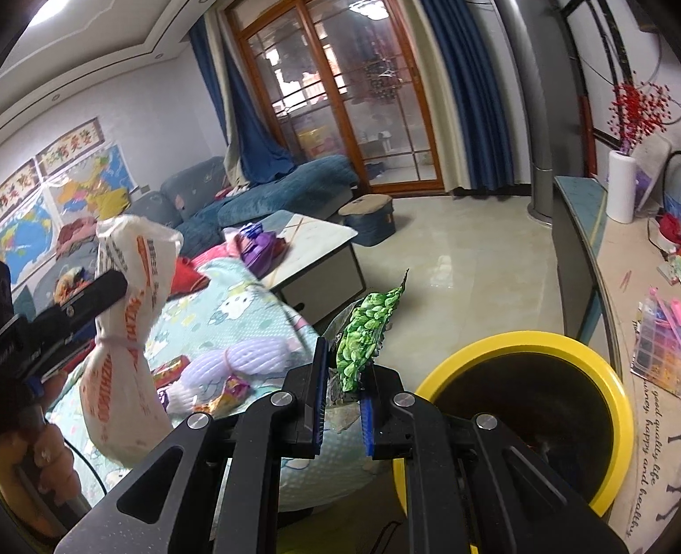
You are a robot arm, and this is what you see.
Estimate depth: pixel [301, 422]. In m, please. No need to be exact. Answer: 0.07 metres
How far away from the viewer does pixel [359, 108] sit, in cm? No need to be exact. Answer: 206 centimetres
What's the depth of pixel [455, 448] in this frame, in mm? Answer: 62 millimetres
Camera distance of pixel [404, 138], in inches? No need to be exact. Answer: 80 inches
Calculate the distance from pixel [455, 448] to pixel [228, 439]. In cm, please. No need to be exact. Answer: 7 centimetres
